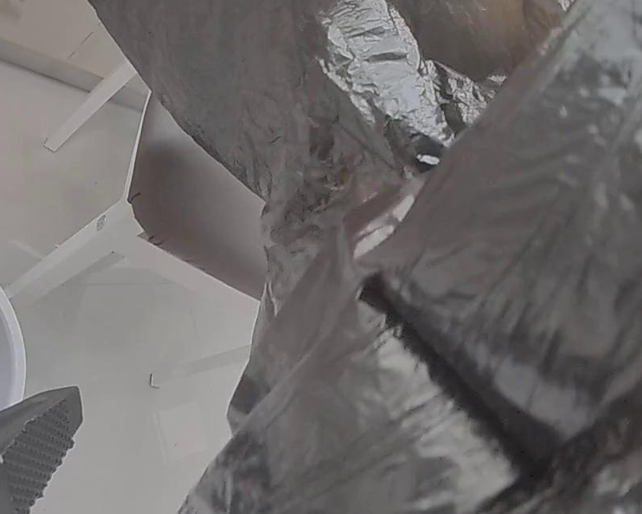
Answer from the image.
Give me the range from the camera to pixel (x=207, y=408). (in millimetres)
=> 849 mm
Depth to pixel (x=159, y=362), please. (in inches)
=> 30.6 in
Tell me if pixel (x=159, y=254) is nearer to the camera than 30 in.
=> Yes
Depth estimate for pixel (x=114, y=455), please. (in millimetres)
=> 621 mm
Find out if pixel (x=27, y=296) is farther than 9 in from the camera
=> Yes
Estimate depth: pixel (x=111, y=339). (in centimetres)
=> 69.5 cm
